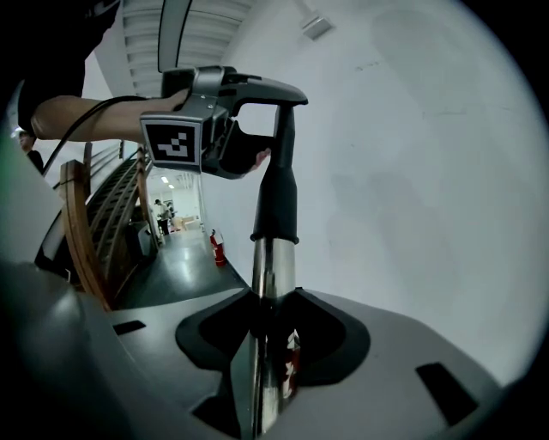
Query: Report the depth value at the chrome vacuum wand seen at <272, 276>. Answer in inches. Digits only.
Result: 3.5
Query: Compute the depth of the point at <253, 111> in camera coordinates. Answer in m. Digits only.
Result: 0.532
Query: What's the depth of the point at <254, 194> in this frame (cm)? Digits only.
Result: 65.6
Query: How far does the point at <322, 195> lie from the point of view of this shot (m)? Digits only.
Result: 0.324
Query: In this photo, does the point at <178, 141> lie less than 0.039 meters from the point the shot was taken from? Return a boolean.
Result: false
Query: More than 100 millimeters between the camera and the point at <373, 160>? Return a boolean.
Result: true
